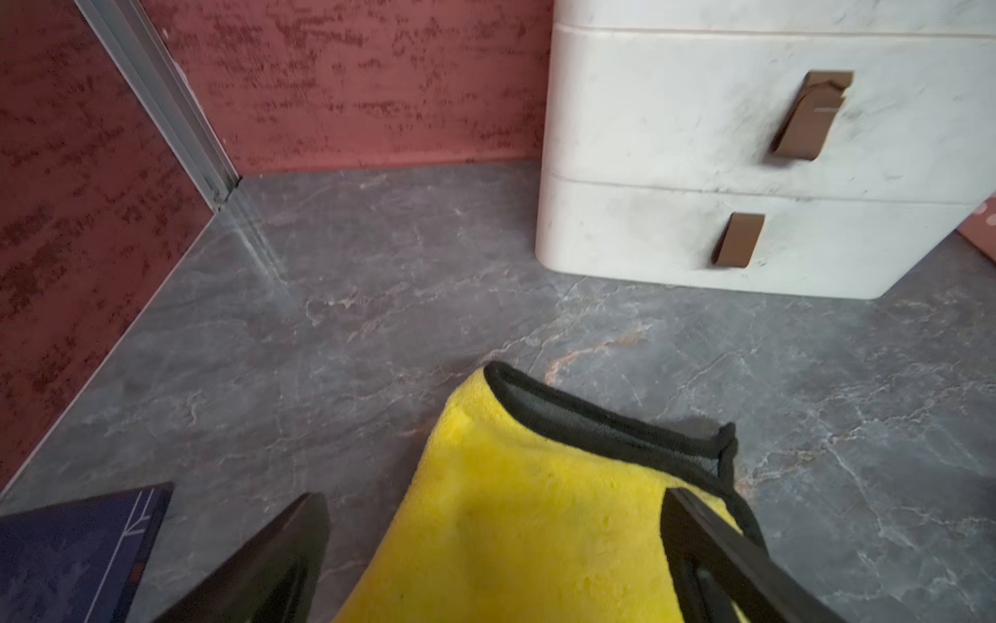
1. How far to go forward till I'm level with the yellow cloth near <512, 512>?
0.040 meters
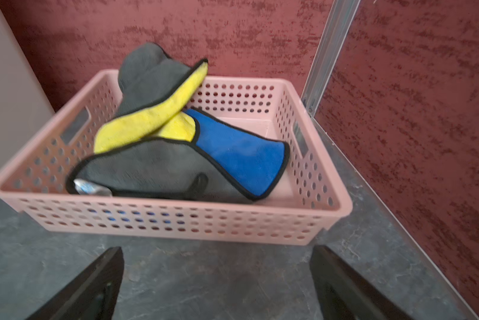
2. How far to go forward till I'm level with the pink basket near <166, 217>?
0.084 meters
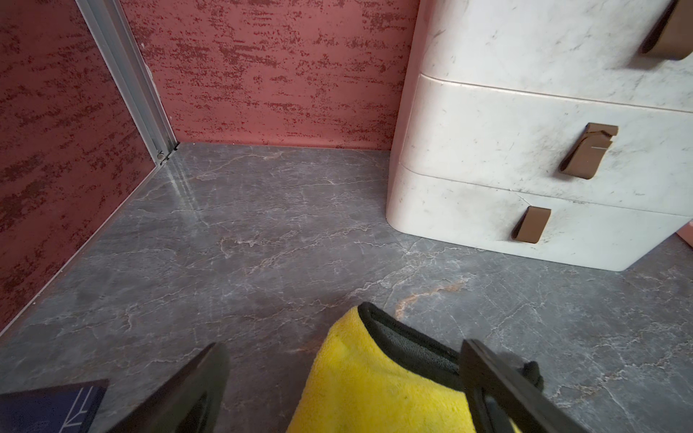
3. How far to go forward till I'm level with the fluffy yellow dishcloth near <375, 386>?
0.028 meters
